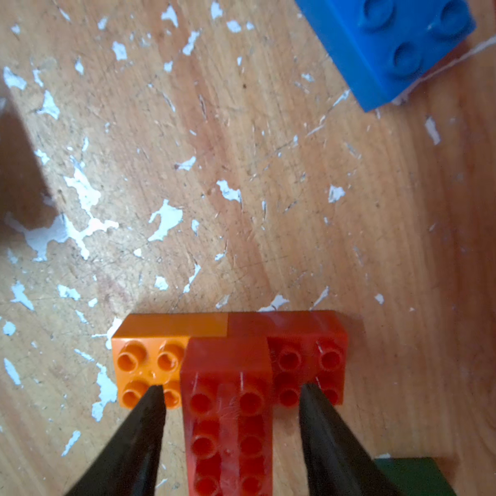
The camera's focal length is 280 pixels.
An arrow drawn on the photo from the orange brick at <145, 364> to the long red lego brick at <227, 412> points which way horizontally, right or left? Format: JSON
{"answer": "right"}

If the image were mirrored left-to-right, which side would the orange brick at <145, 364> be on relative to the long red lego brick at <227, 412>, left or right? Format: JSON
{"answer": "right"}

